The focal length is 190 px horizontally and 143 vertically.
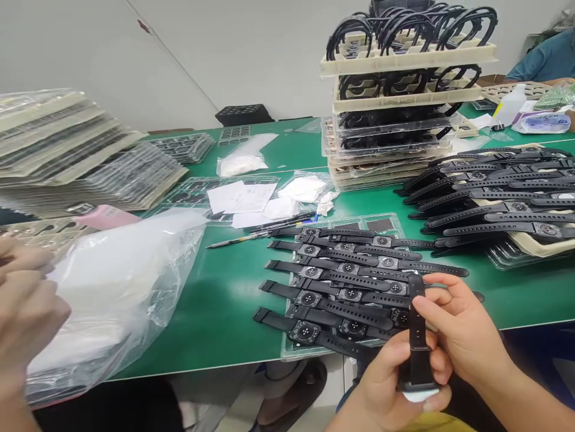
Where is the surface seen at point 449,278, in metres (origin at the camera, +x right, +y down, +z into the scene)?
(0.178, 0.098, 0.169)

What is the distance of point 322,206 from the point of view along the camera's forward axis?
0.47 m

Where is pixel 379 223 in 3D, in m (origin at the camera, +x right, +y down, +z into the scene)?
(0.195, 0.021, 0.390)

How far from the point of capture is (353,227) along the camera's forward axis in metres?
0.41

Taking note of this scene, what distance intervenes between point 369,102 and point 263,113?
2052 mm

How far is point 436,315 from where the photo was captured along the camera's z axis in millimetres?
149

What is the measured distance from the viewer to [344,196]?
1.665 feet

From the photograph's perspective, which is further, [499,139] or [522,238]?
[499,139]

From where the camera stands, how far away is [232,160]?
0.76m

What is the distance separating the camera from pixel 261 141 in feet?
2.90

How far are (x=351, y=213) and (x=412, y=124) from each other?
27.8 centimetres

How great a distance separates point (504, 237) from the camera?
0.20m

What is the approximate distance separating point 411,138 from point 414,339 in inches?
16.49

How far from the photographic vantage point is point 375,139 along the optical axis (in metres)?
0.36

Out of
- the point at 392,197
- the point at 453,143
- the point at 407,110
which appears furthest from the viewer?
the point at 453,143

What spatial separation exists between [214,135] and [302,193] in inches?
31.89

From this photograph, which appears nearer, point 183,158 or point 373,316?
point 373,316

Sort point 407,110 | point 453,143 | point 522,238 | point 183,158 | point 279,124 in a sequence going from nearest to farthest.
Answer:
1. point 522,238
2. point 407,110
3. point 453,143
4. point 183,158
5. point 279,124

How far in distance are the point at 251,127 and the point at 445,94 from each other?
1000mm

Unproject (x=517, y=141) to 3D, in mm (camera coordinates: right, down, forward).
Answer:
(769, -360, 415)

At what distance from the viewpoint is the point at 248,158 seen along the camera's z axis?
747 millimetres

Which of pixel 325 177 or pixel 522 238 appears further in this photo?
pixel 325 177

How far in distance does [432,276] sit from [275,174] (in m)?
0.59
